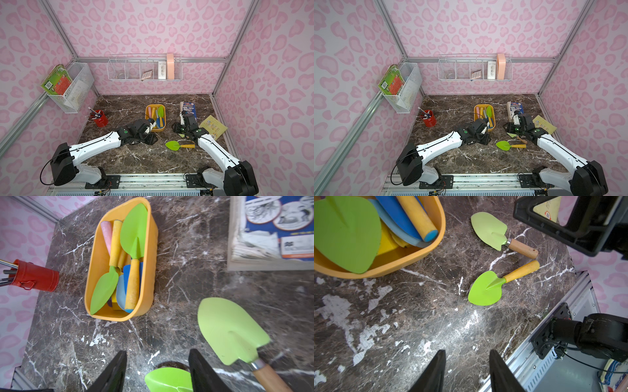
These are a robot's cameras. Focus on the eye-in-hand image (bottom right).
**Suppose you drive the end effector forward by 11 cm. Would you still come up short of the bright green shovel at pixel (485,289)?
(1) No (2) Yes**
2

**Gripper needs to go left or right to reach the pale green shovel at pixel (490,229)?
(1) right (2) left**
1

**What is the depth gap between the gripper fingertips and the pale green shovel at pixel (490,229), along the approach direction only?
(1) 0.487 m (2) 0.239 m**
2

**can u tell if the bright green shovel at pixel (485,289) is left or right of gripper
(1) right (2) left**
1

